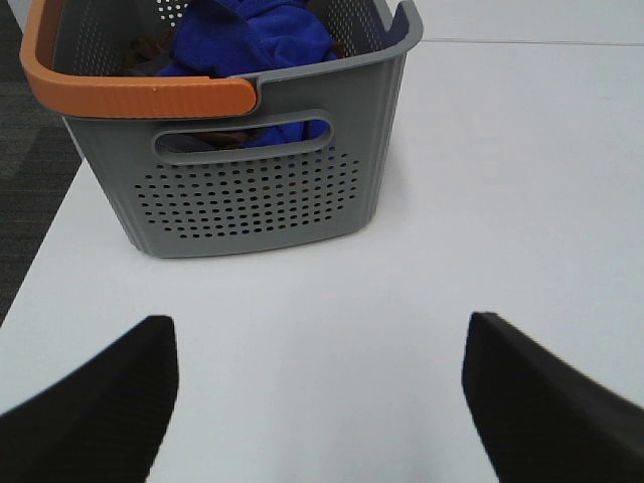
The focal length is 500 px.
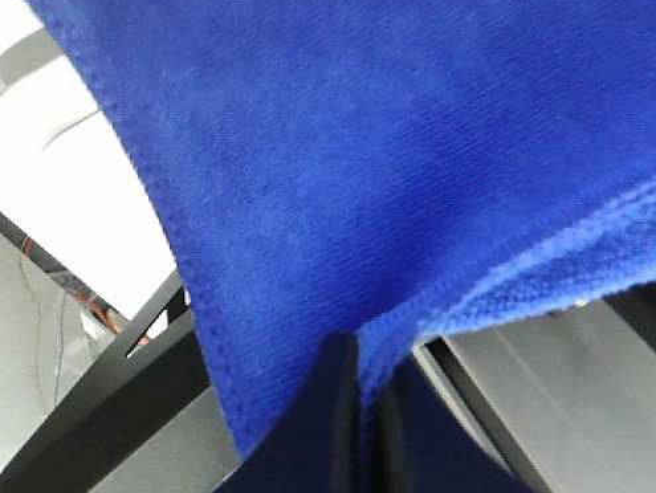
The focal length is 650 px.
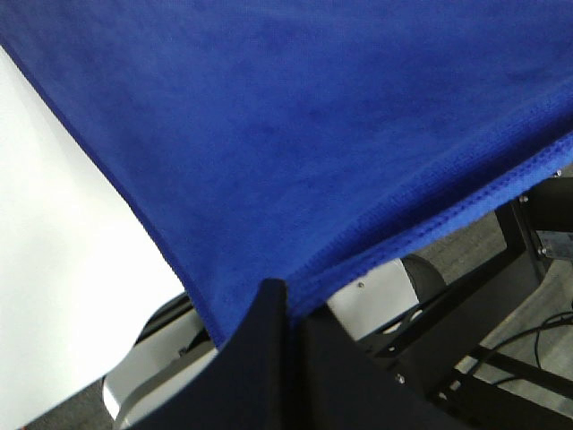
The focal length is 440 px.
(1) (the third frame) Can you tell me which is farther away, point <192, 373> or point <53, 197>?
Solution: point <192, 373>
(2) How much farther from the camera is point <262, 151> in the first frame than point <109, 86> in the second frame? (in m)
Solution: 0.190
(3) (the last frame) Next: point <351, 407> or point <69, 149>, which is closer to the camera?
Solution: point <351, 407>
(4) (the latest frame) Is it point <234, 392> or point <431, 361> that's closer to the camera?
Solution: point <234, 392>
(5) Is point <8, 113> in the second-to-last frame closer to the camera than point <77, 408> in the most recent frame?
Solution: yep
